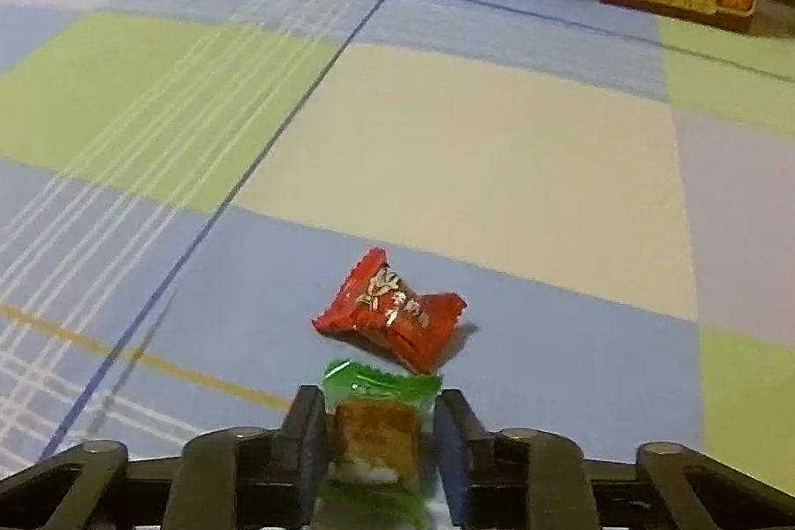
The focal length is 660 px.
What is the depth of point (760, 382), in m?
0.177
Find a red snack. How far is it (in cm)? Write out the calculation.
Position in the image: (373, 303)
Edge pixels: (342, 286), (447, 340)
Size in pixels = √((447 - 342)² + (340 - 286)²) = 118 px
Physical size ≈ 3.5 cm
Distance from the camera = focal length · physical size / size in pixels = 660 · 3.5 / 118 = 19.6 cm
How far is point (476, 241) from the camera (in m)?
0.224
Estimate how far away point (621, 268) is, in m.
0.214
